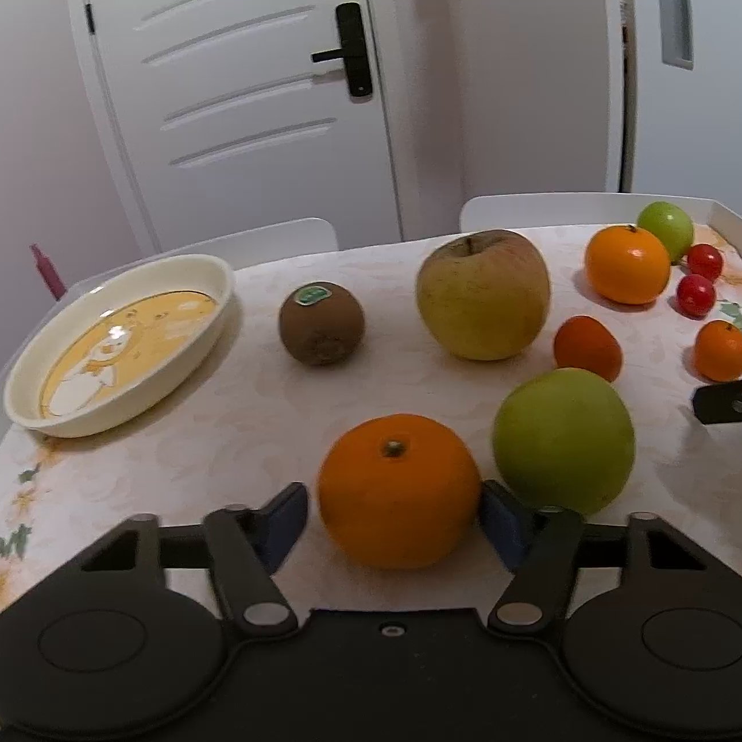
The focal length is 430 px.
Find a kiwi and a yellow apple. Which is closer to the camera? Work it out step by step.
Kiwi: pixel (322, 323), depth ≈ 22.4 cm
Yellow apple: pixel (483, 294), depth ≈ 19.3 cm
Compare the depths: 19.3 < 22.4
Closer to the camera: yellow apple
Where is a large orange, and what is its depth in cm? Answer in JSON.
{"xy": [398, 491], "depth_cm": 12.4}
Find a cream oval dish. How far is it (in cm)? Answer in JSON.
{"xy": [118, 346], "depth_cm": 28.9}
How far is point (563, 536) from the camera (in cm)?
8.6
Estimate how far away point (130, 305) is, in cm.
33.2
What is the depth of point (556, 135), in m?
0.47
